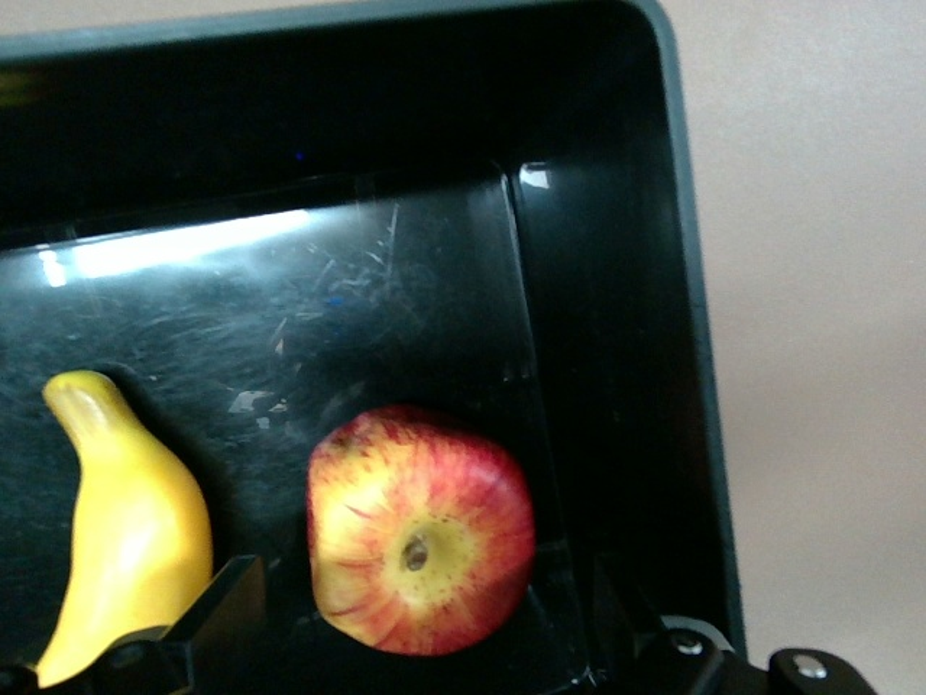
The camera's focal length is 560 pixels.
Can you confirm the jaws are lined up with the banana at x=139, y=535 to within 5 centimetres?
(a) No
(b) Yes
(a) No
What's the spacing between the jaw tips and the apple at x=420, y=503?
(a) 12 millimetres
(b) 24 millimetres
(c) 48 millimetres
(b) 24 millimetres
